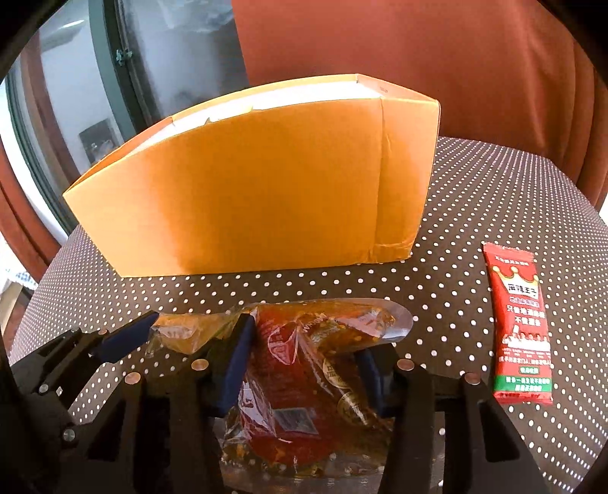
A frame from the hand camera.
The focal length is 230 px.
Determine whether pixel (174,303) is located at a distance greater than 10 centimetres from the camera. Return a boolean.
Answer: True
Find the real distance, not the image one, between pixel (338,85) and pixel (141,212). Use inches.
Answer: Roughly 11.0 inches in a straight line.
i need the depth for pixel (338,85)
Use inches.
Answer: The depth is 9.7 inches.
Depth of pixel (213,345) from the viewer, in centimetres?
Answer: It's roughly 8.6 centimetres from the lens.
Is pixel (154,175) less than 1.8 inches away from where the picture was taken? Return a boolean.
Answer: False
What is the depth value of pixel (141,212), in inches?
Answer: Close to 5.3 inches.
